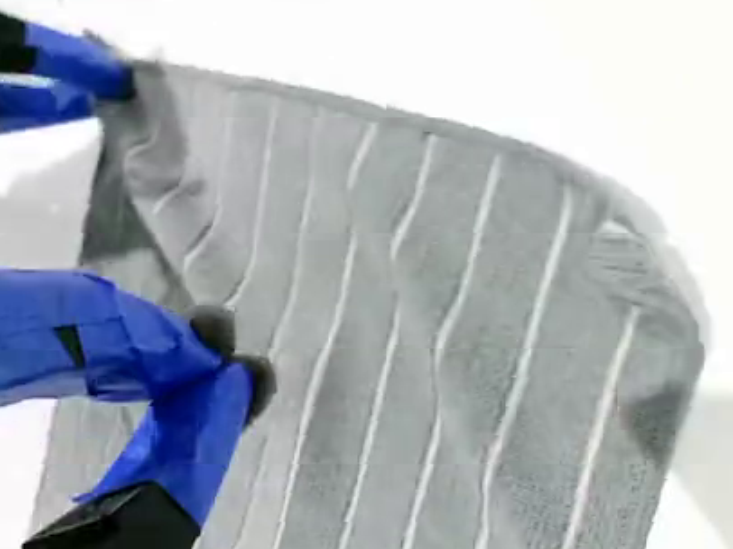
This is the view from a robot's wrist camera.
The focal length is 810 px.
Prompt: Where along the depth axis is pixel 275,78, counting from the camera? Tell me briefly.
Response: Seen from the camera, pixel 275,78 lies at a depth of 301 millimeters.

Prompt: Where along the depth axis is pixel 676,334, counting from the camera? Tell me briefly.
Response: Seen from the camera, pixel 676,334 lies at a depth of 208 millimeters.

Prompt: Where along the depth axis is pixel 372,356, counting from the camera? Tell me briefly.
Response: Seen from the camera, pixel 372,356 lies at a depth of 273 millimeters.

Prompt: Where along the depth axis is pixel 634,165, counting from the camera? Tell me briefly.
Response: Seen from the camera, pixel 634,165 lies at a depth of 213 millimeters.

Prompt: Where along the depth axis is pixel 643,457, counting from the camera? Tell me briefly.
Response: Seen from the camera, pixel 643,457 lies at a depth of 213 millimeters.

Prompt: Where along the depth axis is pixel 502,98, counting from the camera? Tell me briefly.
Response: Seen from the camera, pixel 502,98 lies at a depth of 237 millimeters.

